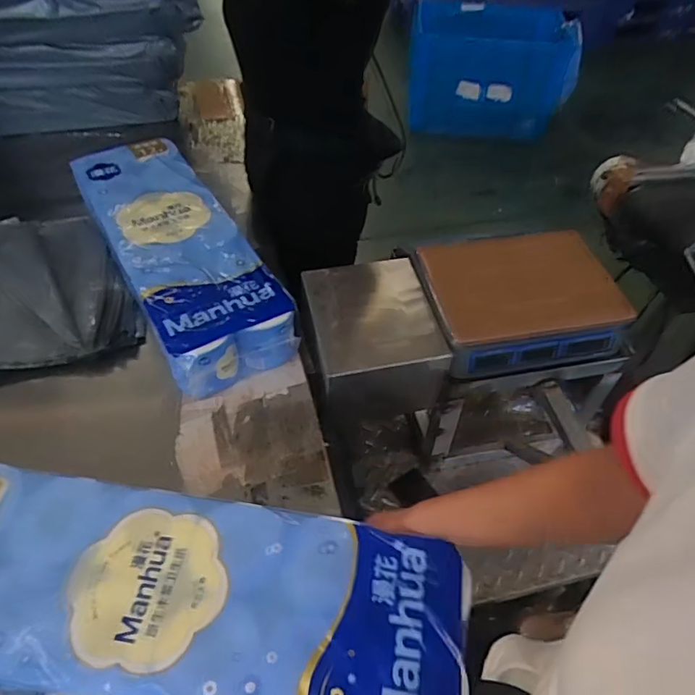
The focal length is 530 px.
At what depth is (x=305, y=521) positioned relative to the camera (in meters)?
0.61

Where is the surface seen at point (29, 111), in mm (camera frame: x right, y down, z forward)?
(-762, -564, 1273)

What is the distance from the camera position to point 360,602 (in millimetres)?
558

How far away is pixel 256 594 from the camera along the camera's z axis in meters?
0.56

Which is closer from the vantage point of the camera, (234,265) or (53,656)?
(53,656)

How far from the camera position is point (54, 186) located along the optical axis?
1.42 m

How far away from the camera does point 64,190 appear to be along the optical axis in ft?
4.70

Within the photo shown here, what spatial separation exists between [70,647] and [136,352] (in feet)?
1.62

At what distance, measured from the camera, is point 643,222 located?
3.776ft

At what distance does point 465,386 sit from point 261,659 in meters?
0.53

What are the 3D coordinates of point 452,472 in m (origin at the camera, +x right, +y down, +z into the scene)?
(0.221, 0.264, 1.124)

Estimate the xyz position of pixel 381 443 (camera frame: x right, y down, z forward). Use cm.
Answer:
(7.6, 21.1, 117.2)

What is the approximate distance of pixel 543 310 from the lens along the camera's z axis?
2.906 feet

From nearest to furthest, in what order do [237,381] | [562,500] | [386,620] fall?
[562,500] → [386,620] → [237,381]

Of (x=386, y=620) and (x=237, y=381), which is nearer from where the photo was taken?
(x=386, y=620)

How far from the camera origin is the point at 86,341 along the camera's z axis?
0.88 metres

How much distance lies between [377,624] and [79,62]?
1.31m

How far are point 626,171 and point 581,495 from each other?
2.865 feet

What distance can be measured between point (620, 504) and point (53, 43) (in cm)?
139.3

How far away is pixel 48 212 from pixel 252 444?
1076mm

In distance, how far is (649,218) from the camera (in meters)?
1.14

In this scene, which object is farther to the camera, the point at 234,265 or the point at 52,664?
the point at 234,265

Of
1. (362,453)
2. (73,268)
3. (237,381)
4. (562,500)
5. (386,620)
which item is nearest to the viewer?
(562,500)
